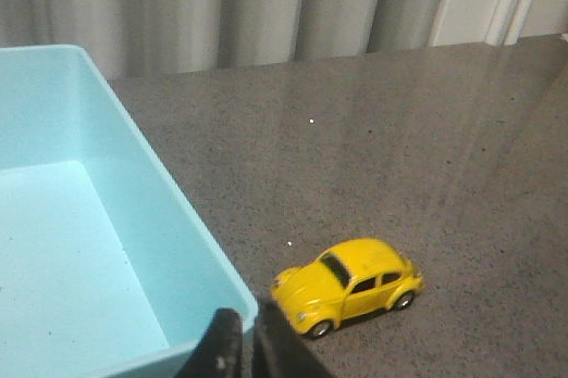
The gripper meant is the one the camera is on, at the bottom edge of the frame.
tool tip to the blue box @ x=63, y=278, distance please
(in centimeters) Digits only.
Answer: 26.5
Operator question: is the yellow beetle @ x=360, y=276 to the gripper's left in this view?
Answer: no
The yellow beetle @ x=360, y=276 — how far ahead of the fingertips along the approach axis? (in centimeters) Digits only.
Answer: 20.4
